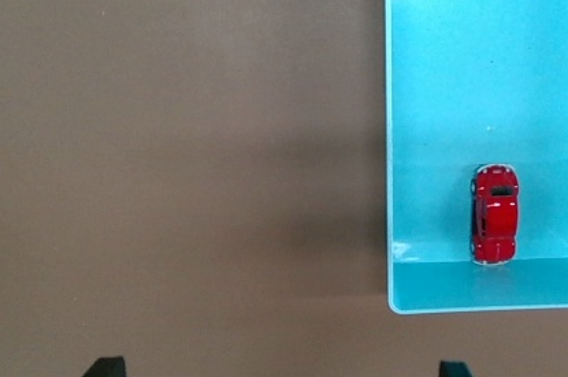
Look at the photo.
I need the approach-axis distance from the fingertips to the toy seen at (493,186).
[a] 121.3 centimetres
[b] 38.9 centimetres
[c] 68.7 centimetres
b
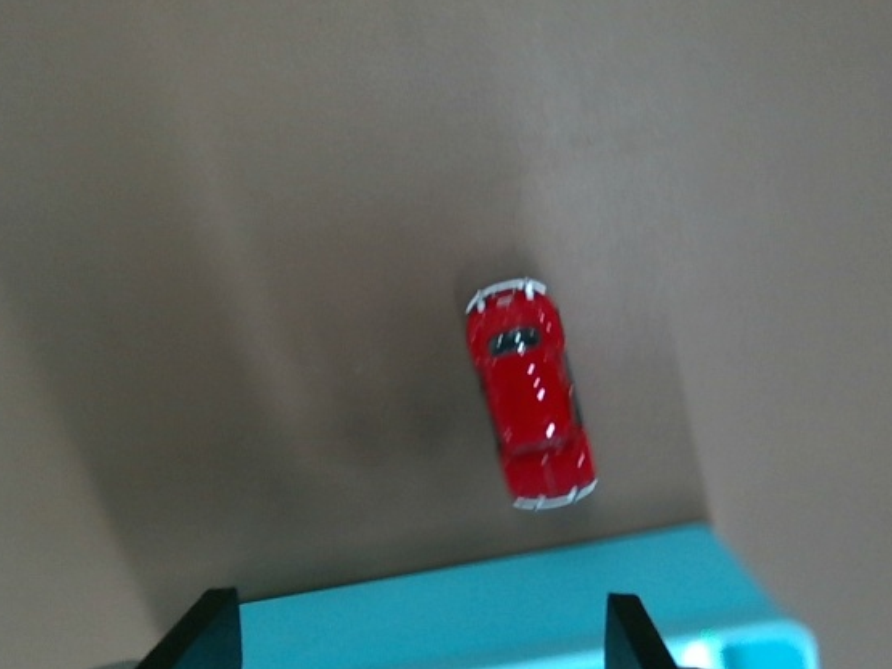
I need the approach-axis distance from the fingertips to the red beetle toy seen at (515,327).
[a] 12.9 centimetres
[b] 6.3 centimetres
a
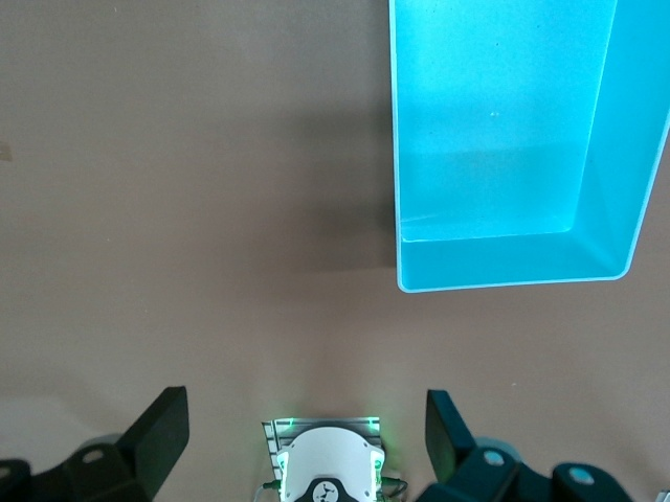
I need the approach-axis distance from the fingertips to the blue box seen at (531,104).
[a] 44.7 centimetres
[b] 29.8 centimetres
b
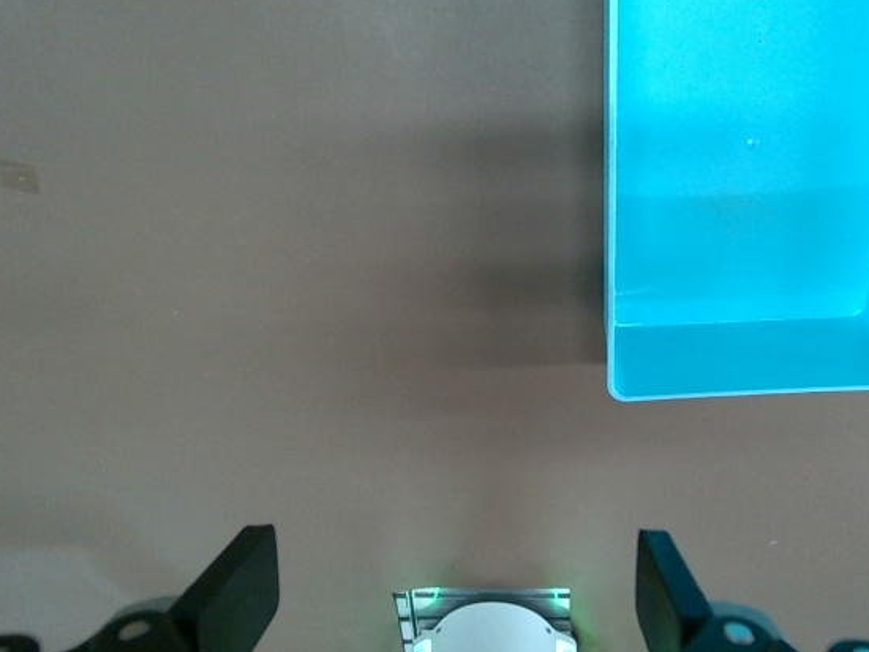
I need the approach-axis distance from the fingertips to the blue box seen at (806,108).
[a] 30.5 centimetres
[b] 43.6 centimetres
a
